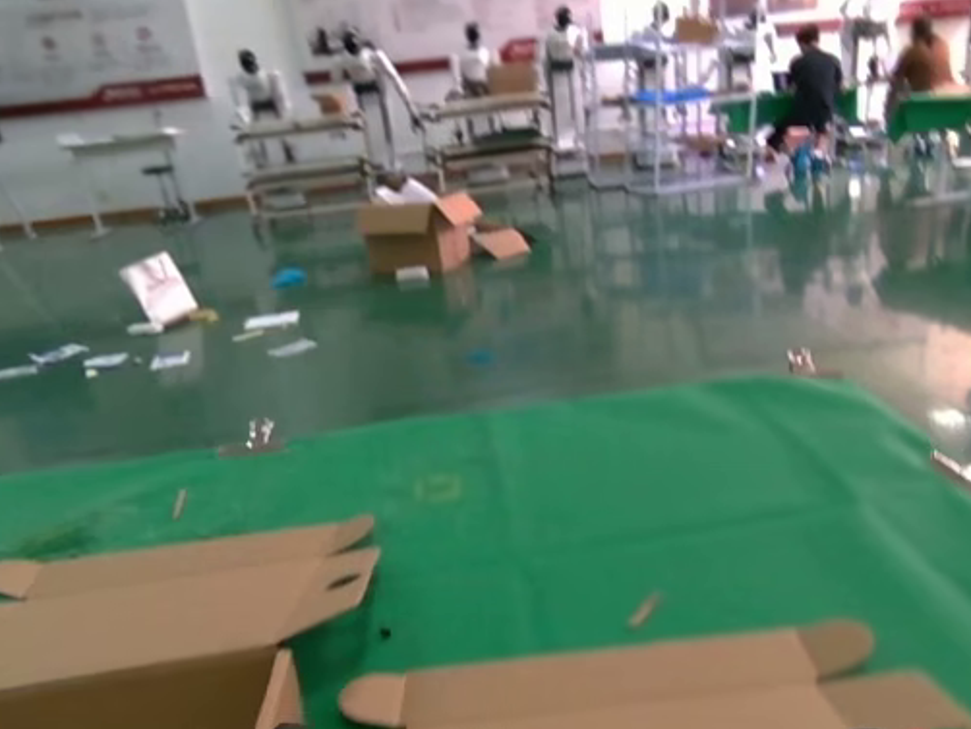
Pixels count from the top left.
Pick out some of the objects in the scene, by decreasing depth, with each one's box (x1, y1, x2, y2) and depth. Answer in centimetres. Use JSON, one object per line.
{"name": "black stool", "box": [141, 162, 193, 224], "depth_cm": 661.8}
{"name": "white humanoid robot", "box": [451, 21, 497, 139], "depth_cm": 656.3}
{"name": "white humanoid robot", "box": [542, 6, 586, 151], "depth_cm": 655.2}
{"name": "white humanoid robot", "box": [631, 2, 681, 166], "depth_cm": 639.4}
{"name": "white humanoid robot", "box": [702, 12, 780, 93], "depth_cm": 639.1}
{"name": "white humanoid robot", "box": [335, 27, 422, 170], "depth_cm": 638.1}
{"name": "white humanoid robot", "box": [230, 48, 296, 168], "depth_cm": 633.2}
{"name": "white folding table", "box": [56, 128, 199, 240], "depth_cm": 630.5}
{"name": "blue plastic object", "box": [631, 85, 712, 104], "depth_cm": 627.6}
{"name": "blue plastic object", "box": [271, 267, 306, 288], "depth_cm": 469.3}
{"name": "open cardboard box", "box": [356, 188, 530, 277], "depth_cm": 415.9}

